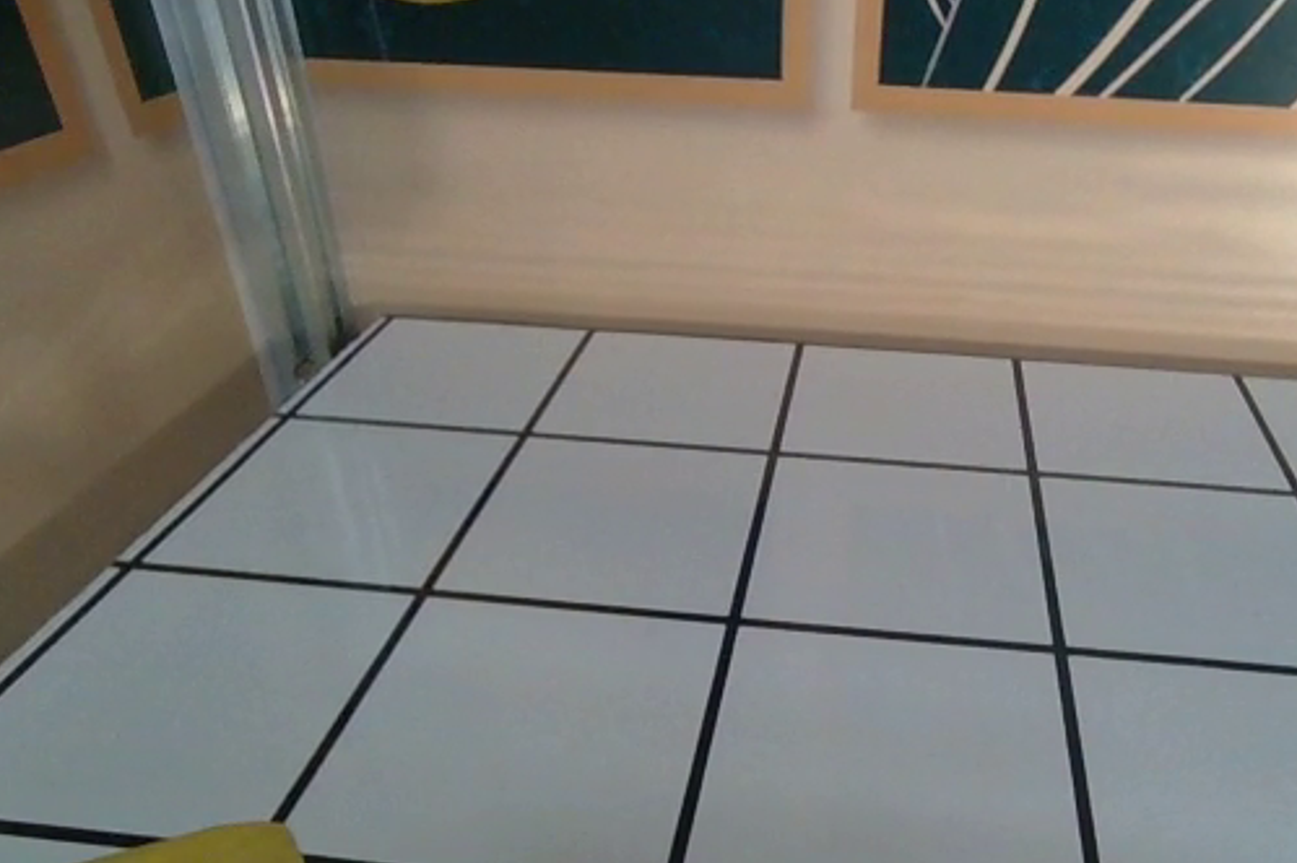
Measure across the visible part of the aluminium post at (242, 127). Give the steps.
Real size ~ 5.1 cm
Edge pixels: (193, 142), (307, 108)
Apparent size = sqrt((307 - 193)**2 + (142 - 108)**2) = 119 px
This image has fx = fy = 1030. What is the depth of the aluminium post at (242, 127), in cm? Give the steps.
Distance = focal length * real size / apparent size = 1030 * 5.1 / 119 = 44.1 cm
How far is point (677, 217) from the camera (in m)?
0.48
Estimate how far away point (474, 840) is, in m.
0.25
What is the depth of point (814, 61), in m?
0.44
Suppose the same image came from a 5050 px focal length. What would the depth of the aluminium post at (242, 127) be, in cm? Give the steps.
Distance = focal length * real size / apparent size = 5050 * 5.1 / 119 = 216.4 cm
